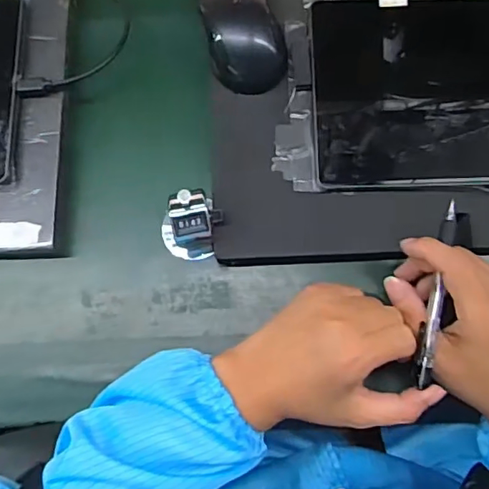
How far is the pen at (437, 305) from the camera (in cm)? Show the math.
Edge pixels: (452, 199), (419, 388)
Physical span across the line of sight: about 13.7 cm
Apparent span = sqrt((452 - 419)^2 + (388 - 199)^2) = 192 px
Focal length: about 530 px
Depth = focal length * physical span / apparent span = 530 * 13.7 / 192 = 37.8 cm
